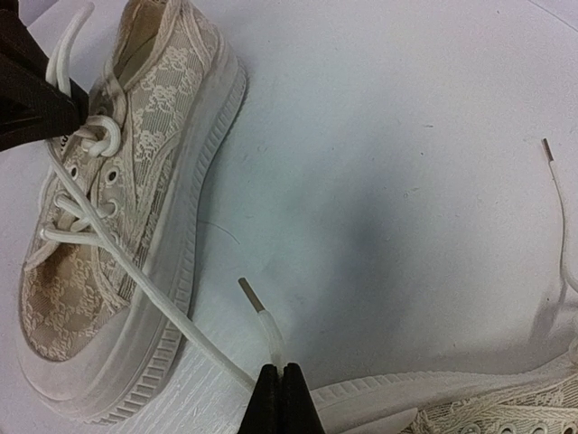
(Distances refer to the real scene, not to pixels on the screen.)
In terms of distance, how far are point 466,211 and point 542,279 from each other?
0.067 meters

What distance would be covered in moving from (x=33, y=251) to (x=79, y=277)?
29mm

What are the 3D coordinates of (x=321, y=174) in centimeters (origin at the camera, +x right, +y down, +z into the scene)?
(2.3, -2.4, 17.7)

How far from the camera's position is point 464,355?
13.2 cm

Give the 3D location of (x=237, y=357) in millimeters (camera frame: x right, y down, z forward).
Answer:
(-23, 70, 144)

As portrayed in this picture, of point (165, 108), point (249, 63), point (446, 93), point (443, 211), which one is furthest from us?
point (249, 63)

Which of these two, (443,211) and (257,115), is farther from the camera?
(257,115)

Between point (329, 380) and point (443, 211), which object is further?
point (443, 211)

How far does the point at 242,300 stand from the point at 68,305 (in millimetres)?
90

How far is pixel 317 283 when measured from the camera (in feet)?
0.508

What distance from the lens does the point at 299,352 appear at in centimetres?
14.3

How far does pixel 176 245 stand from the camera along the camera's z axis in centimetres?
13.7

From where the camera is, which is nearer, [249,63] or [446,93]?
[446,93]

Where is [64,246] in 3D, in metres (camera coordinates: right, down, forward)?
(-0.117, 0.016, 0.139)

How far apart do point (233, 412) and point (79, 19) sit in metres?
0.199

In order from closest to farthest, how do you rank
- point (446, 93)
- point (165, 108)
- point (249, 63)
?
point (165, 108), point (446, 93), point (249, 63)

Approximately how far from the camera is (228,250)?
0.542 ft

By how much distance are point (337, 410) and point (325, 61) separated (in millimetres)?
219

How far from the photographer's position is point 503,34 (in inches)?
8.66

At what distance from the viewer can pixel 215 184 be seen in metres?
0.181

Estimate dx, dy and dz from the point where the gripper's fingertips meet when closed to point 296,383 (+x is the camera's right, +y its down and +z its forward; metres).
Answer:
(0.002, -0.005, -0.015)

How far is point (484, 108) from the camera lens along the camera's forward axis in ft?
0.613

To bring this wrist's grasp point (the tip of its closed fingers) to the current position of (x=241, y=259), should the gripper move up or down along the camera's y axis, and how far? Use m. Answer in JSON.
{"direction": "up", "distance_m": 0.029}

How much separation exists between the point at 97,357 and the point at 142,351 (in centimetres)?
2.0

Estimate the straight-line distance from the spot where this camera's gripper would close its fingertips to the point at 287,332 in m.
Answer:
0.054

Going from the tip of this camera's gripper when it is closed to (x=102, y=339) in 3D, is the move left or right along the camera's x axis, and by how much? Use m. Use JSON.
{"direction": "left", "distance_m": 0.074}

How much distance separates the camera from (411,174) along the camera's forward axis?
0.565 ft
